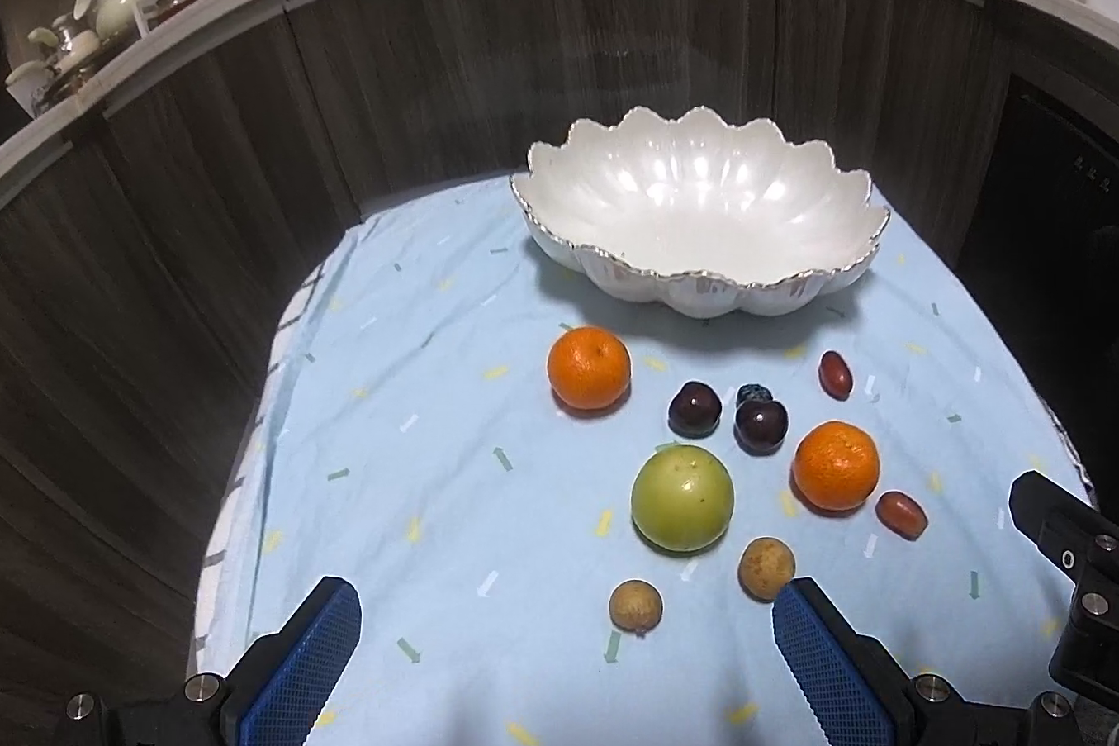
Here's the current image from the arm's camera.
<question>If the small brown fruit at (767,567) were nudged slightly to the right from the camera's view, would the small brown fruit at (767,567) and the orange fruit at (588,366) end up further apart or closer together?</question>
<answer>further apart</answer>
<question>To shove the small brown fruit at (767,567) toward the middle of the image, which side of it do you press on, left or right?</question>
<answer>right</answer>
